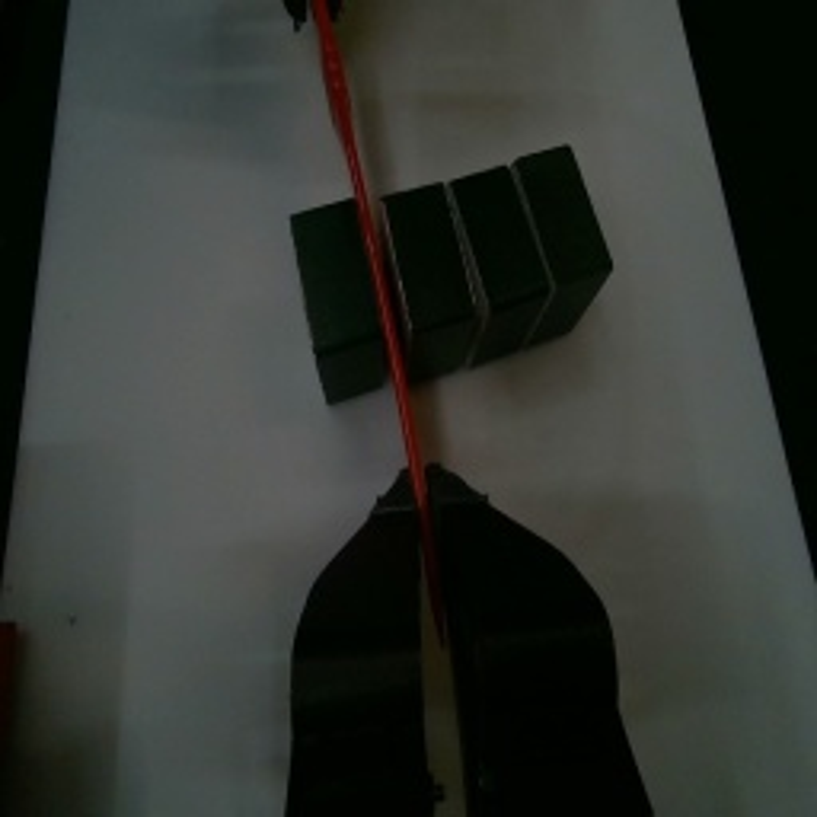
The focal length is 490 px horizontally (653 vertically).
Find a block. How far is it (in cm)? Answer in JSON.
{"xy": [339, 295], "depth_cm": 13.8}
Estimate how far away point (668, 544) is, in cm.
16.4
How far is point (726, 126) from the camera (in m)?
0.21
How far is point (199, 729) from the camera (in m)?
0.14
